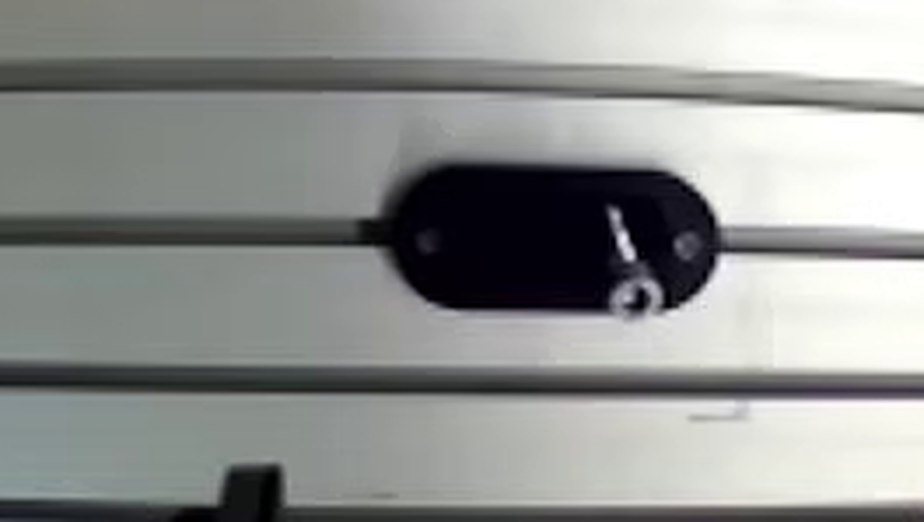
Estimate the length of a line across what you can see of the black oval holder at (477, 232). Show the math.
Physical span: about 4.5 cm
Edges: (545, 309), (549, 165)
Span in the image = sqrt((549 - 545)^2 + (309 - 165)^2) = 144 px
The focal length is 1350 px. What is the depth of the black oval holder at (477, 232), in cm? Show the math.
Distance = focal length * physical span / span in the image = 1350 * 4.5 / 144 = 42.2 cm
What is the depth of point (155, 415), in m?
0.45
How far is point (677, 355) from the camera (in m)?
0.44
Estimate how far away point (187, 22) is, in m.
0.41
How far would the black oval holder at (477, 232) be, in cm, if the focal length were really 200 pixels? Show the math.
Distance = focal length * physical span / span in the image = 200 * 4.5 / 144 = 6.2 cm
